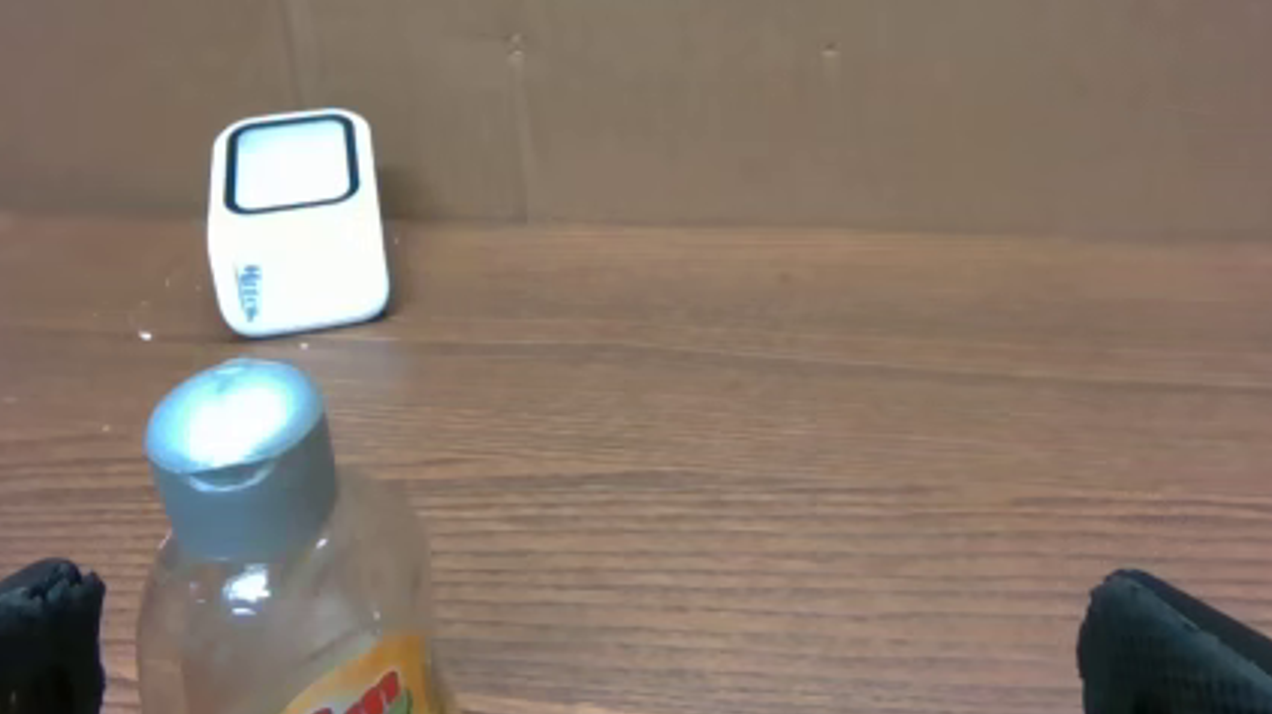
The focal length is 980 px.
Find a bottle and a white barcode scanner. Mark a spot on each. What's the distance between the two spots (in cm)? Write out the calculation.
Bottle: pixel (299, 712), depth ~ 17.8 cm
White barcode scanner: pixel (299, 263), depth ~ 51.1 cm
Offset in the image plane ~ 13.4 cm
Depth offset = 51.1 - 17.8 = 33.3 cm
Total distance = sqrt(offset in the image plane**2 + depth offset**2) = sqrt(13.4**2 + 33.3**2) = 35.9 cm
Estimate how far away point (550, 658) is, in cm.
32.3
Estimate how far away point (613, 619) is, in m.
0.337
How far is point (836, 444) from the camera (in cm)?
41.9
